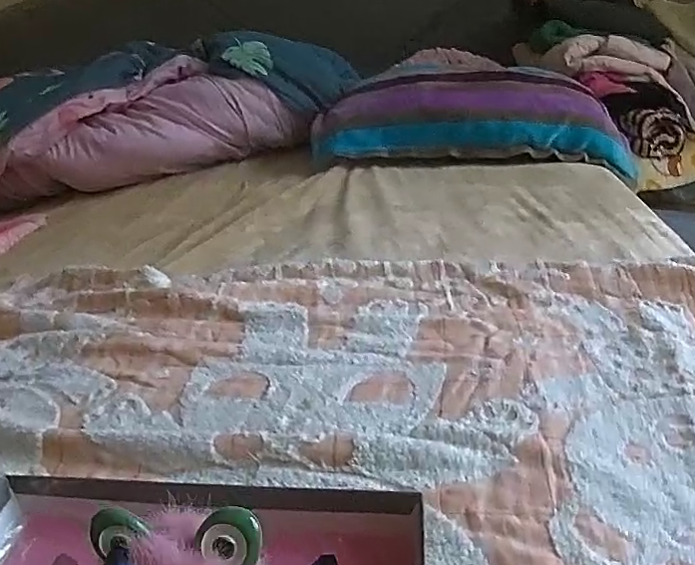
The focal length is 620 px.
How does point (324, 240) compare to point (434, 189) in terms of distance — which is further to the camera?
point (434, 189)

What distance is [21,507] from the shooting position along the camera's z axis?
38.1cm

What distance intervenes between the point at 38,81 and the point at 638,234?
1.284m

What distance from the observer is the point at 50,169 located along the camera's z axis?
1224mm

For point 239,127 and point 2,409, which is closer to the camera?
point 2,409

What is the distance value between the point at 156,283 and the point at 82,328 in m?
0.113

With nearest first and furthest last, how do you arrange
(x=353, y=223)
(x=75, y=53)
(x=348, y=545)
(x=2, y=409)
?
(x=348, y=545), (x=2, y=409), (x=353, y=223), (x=75, y=53)

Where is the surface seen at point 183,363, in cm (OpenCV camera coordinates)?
(-15.6, 7.6, 56.9)

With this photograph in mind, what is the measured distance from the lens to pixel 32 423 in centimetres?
48.6

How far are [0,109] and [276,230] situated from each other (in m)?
0.791

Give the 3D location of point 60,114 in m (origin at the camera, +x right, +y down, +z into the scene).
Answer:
(-0.584, -0.387, 1.177)

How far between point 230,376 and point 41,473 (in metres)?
0.192

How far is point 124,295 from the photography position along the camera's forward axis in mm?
698

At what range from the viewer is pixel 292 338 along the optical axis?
1.968 feet

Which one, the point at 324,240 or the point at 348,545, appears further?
the point at 324,240

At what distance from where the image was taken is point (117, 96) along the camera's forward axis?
1.245 meters

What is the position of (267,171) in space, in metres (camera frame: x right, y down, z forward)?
(-0.157, -0.231, 1.249)

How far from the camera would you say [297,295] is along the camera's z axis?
67.3 centimetres

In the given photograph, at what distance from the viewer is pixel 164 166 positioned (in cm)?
128.1

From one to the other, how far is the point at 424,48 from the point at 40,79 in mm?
1120

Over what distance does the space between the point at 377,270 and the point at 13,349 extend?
1.422 feet

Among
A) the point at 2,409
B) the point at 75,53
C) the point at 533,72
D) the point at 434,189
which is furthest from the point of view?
the point at 75,53

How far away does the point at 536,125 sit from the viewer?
1.103 meters
